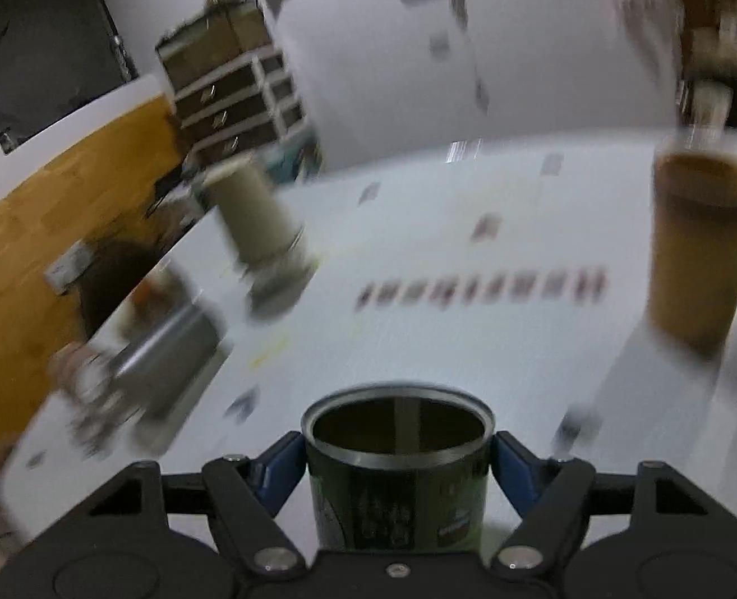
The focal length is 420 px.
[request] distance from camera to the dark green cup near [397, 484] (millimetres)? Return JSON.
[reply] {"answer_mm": 100}
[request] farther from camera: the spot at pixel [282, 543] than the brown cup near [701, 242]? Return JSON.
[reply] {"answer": false}
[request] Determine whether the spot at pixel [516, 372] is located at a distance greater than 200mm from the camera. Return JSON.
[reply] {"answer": true}
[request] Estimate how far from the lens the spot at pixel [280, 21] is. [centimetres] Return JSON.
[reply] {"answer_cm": 105.9}
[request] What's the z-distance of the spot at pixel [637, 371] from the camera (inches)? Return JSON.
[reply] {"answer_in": 8.6}
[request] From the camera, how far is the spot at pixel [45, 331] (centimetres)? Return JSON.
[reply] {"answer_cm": 92.4}
